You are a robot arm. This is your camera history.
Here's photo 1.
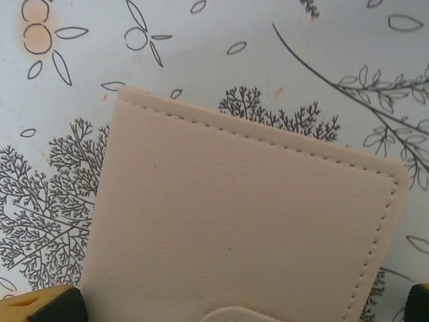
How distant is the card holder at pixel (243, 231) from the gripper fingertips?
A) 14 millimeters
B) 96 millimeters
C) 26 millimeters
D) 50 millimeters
C
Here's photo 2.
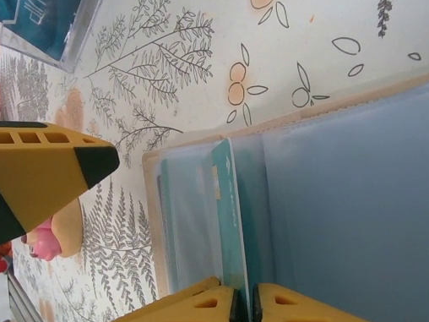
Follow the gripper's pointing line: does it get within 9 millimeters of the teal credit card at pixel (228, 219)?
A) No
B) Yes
A
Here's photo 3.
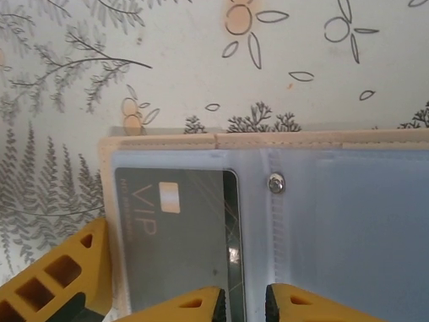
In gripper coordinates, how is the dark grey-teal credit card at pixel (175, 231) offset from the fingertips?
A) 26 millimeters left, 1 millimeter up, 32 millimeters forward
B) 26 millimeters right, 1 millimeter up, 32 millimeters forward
A
